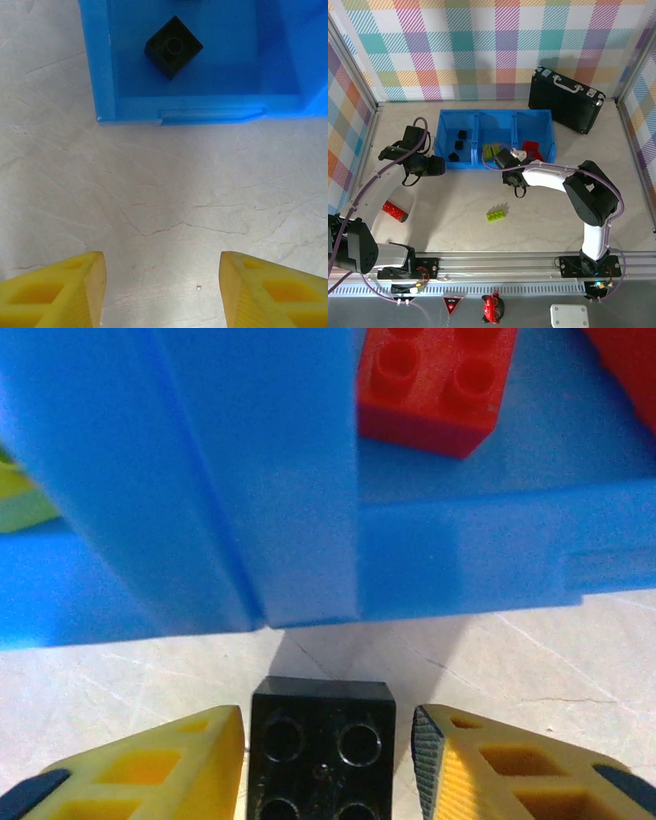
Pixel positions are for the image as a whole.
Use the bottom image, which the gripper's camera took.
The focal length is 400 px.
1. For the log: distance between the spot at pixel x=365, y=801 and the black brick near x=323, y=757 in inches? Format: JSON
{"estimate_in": 0.5}
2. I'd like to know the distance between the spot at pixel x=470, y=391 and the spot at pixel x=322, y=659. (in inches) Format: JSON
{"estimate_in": 2.9}
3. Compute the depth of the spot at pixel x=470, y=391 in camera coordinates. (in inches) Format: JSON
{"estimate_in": 3.4}
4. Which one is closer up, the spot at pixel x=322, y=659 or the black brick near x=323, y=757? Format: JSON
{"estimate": "black brick near x=323, y=757"}
